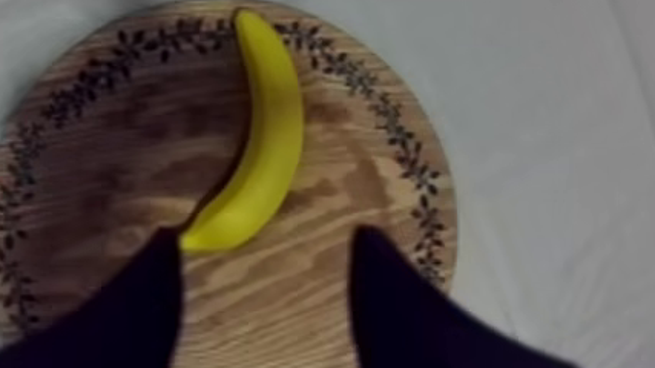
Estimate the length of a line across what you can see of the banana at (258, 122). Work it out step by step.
Real span ≈ 12.6 cm
Edge pixels: (228, 249), (280, 36)
Span in the image = √((280 - 228)² + (249 - 36)²) = 219 px
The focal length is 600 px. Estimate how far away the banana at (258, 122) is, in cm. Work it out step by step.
Depth = focal length × real span / span in the image = 600 × 12.6 / 219 = 34.5 cm
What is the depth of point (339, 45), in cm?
37.1
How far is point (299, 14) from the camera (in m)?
0.365
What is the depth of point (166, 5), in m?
0.346
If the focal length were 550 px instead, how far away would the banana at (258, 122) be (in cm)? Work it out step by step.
Depth = focal length × real span / span in the image = 550 × 12.6 / 219 = 31.6 cm
